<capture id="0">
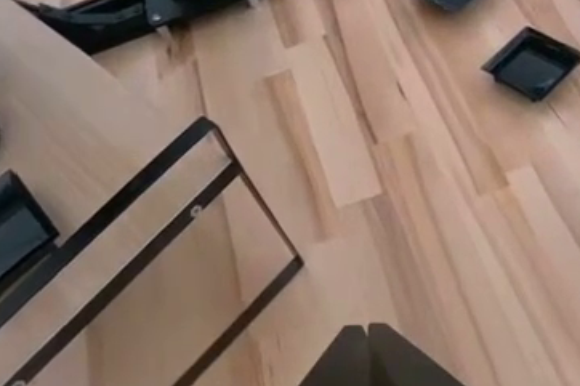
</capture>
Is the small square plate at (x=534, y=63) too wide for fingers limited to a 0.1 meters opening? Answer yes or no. No
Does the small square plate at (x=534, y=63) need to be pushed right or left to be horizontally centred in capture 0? Left
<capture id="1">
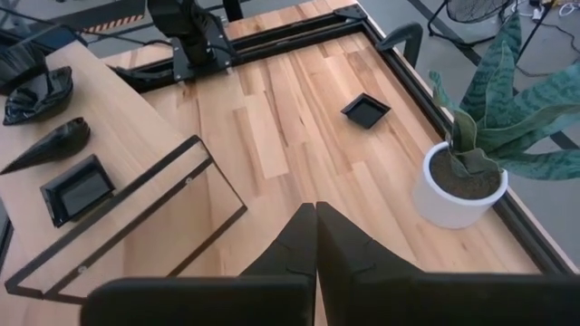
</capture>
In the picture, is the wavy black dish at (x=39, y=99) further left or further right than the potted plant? Left
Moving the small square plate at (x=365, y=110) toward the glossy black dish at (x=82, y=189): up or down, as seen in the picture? Down
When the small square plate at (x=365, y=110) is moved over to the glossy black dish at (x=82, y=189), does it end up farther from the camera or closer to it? Closer
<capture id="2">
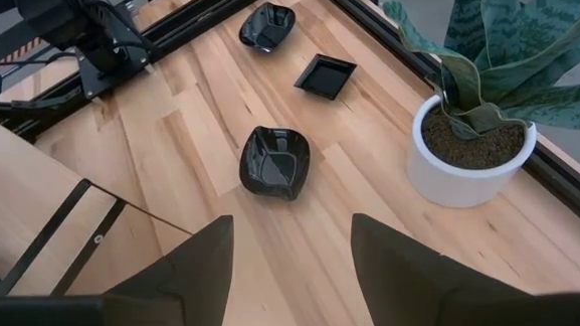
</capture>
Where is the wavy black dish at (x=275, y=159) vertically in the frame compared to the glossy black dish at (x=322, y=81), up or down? Down
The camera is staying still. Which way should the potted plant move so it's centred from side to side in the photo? Left
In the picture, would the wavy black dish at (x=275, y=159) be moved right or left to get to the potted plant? Right
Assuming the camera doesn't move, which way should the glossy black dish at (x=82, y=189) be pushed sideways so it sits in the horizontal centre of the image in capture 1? Right
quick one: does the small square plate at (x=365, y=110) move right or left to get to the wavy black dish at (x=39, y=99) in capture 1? Left
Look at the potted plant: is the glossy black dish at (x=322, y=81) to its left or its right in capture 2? Left
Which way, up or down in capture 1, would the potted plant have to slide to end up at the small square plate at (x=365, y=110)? Up
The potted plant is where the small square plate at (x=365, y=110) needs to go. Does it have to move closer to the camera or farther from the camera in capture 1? Closer
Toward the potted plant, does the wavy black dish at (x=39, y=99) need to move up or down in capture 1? Down
